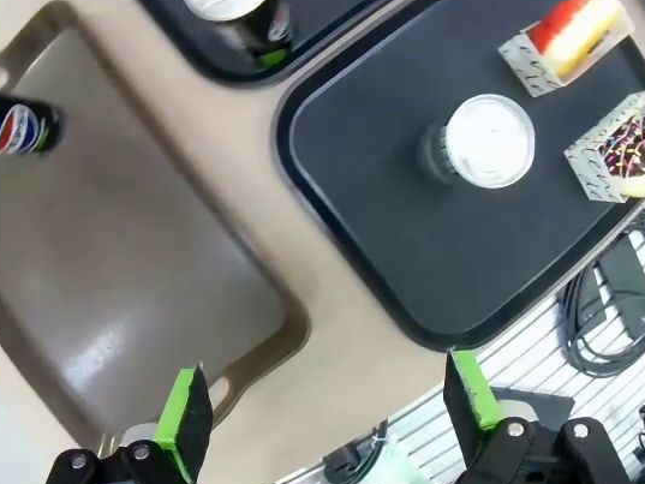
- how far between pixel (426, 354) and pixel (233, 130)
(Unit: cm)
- 24.9 centimetres.
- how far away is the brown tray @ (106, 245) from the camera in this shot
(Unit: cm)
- 35.2 centimetres.
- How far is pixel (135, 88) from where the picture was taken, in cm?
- 33.2 centimetres.
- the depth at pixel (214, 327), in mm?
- 361 millimetres.
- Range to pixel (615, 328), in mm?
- 502 millimetres.
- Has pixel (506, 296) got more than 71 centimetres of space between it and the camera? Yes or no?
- No.
